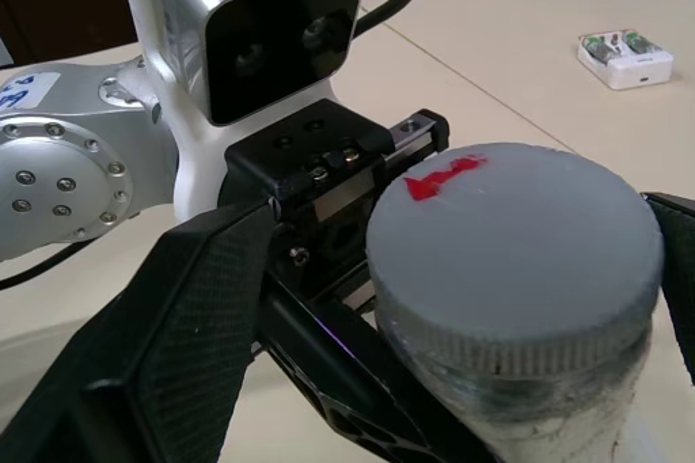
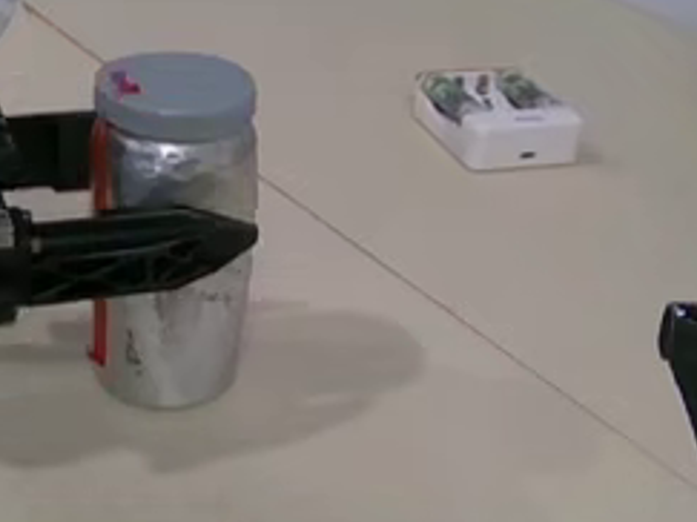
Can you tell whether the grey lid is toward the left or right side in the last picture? left
